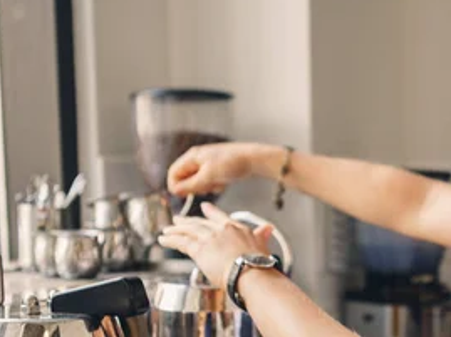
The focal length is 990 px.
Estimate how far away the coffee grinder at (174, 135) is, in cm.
170.3
